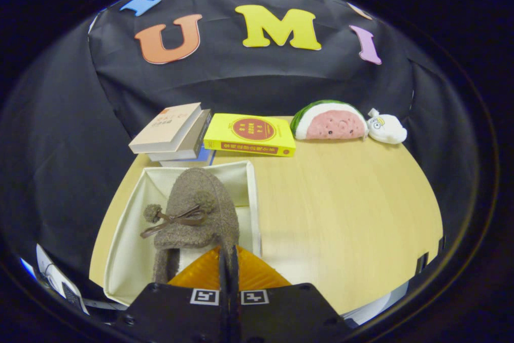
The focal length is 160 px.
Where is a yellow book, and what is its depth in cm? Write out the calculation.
Location: (241, 132)
Edges: (207, 130), (293, 138)
Size in the image = sqrt((293 - 207)^2 + (138 - 130)^2) = 86 px
Real size: about 26.1 cm
Distance = focal length * real size / size in the image = 160 * 26.1 / 86 = 48.6 cm
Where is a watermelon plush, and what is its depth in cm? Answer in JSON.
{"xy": [329, 120], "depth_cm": 43.3}
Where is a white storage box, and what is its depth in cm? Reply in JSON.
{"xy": [130, 259], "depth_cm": 16.6}
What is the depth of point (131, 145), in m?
0.41
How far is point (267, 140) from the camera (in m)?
0.45
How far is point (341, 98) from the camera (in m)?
0.64
